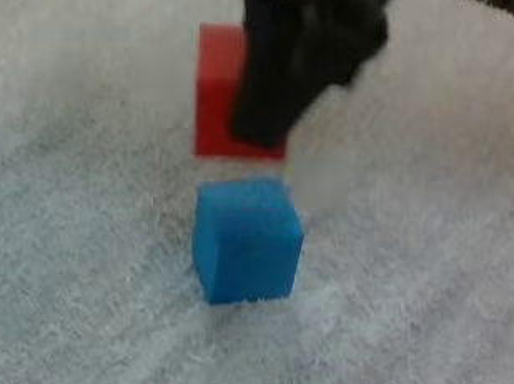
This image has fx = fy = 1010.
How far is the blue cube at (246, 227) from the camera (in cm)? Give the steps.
Physical size ≈ 5.4 cm
Opposite edges: (242, 179), (253, 300)
Size in pixels = √((253 - 242)² + (300 - 179)²) = 121 px
Distance from the camera = focal length · physical size / size in pixels = 1010 · 5.4 / 121 = 45.1 cm
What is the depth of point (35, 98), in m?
0.548
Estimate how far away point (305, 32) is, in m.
0.356
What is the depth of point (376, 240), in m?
0.492
